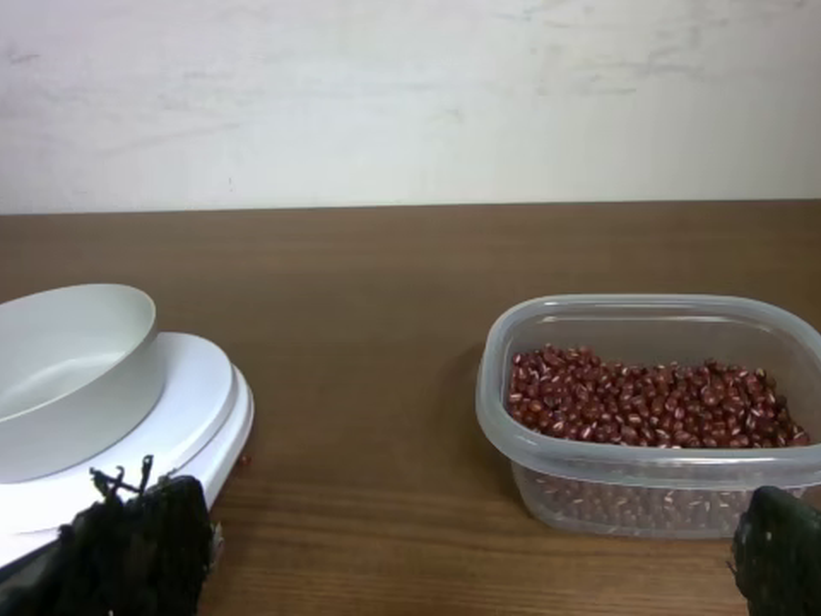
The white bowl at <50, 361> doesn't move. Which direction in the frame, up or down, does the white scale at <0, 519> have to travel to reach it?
up
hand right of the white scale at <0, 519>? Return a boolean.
True
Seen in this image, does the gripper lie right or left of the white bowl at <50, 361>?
right
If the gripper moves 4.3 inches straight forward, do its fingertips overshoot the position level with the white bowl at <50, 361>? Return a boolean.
False
